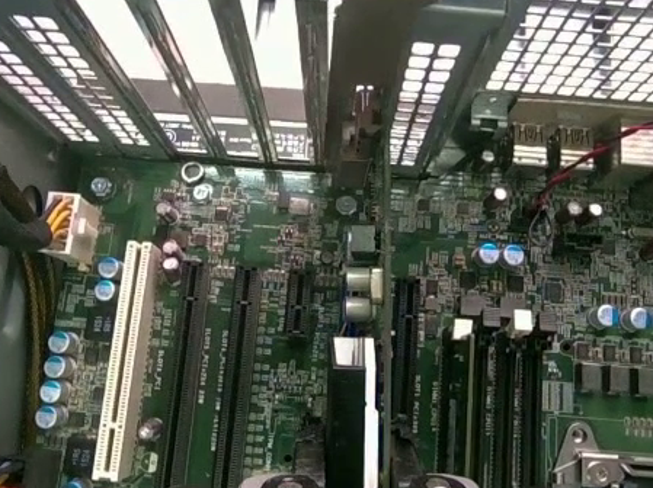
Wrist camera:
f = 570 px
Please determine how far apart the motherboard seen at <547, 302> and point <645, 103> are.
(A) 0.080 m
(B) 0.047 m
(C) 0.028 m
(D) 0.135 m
A

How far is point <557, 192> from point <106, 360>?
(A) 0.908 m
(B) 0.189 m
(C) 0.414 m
B

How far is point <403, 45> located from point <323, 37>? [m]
0.020 m

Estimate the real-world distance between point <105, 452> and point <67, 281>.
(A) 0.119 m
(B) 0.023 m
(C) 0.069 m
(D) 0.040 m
C

